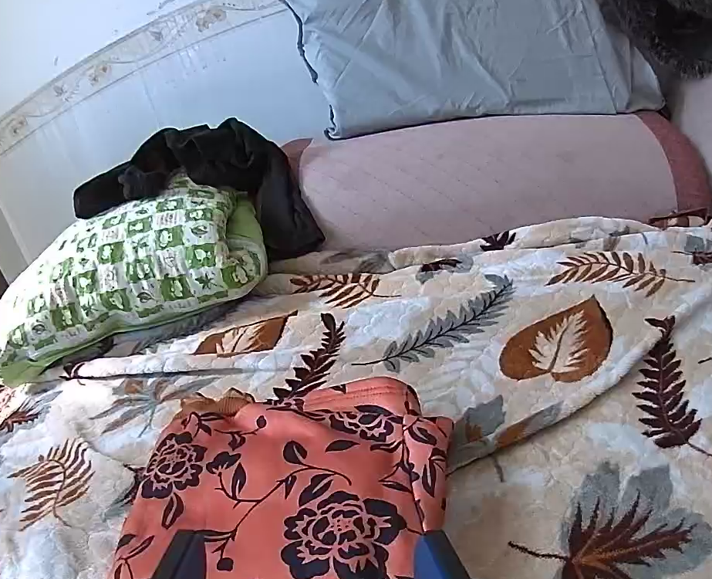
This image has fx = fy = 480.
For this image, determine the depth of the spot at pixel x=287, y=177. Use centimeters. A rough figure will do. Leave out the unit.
78

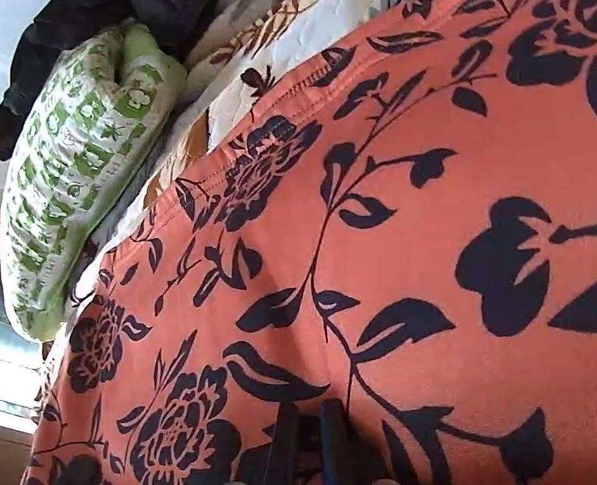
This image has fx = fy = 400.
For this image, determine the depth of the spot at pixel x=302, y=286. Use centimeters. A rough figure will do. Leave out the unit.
13

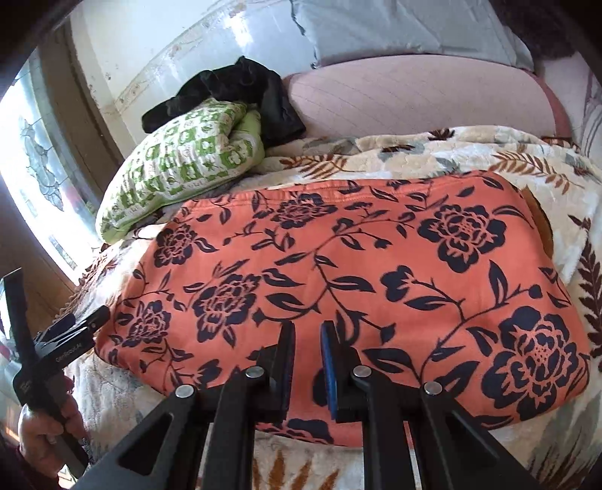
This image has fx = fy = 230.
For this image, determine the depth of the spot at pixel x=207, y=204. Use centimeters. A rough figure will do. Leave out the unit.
32

